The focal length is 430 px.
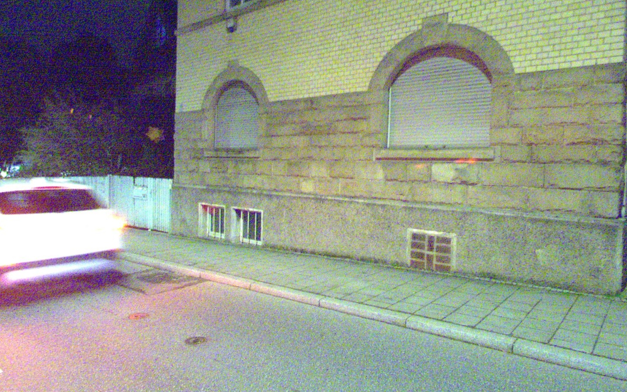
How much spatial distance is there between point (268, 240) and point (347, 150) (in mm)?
2521

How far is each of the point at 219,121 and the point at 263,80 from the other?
181 centimetres

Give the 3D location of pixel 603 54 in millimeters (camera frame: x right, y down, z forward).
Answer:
(3398, -1622, 5106)

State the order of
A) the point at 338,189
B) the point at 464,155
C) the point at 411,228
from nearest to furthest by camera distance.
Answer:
the point at 464,155 < the point at 411,228 < the point at 338,189

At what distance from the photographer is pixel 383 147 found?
7.05 metres

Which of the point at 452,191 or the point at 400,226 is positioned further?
the point at 400,226

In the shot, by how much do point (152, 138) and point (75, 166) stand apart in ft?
25.2

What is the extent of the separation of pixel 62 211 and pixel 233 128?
5443 mm

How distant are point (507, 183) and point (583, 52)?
5.80 ft

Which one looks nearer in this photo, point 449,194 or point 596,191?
point 596,191

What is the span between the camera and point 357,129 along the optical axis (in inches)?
287

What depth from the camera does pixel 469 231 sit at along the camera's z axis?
20.1 feet

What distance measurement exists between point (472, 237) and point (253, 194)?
14.6 feet

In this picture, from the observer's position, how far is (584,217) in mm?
5261

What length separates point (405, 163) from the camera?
675 centimetres

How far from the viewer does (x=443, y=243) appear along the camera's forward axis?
6.37 metres

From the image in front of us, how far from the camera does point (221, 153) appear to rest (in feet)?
31.3

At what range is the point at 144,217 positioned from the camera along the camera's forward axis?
17.5 feet

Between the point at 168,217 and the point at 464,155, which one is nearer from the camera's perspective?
the point at 464,155

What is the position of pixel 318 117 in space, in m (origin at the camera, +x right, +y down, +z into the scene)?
(0.09, -1.40, 7.80)

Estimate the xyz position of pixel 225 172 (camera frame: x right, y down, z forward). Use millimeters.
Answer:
(-1963, -512, 9535)

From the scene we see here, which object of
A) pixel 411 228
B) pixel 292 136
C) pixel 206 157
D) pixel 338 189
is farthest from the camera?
pixel 206 157

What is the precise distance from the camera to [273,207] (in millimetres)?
8530
